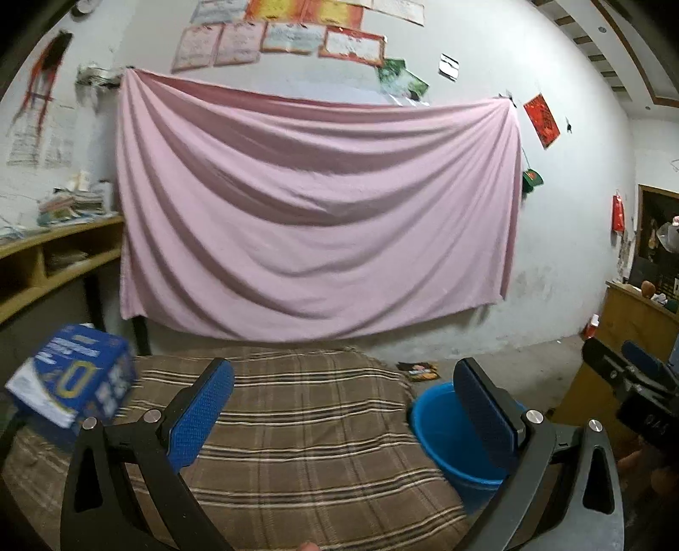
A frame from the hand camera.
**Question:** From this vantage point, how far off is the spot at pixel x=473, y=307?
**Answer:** Close to 1207mm.

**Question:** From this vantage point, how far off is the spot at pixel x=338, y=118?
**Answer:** Close to 845mm.

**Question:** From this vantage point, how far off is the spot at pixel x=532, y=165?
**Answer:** Close to 1127mm.

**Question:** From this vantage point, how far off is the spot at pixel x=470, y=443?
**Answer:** Close to 475mm.

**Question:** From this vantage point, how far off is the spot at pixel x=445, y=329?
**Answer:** Close to 1319mm.

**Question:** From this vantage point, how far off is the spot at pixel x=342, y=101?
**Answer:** Close to 871mm.

